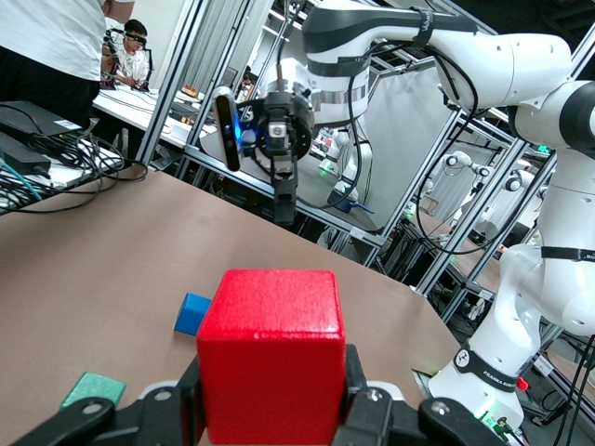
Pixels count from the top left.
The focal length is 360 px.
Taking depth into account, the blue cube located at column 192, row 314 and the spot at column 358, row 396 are 55 cm apart.
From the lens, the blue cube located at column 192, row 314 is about 62 cm away.
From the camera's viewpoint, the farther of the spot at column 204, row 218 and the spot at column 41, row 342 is the spot at column 204, row 218.
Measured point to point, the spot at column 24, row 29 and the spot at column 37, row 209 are 80 cm apart.
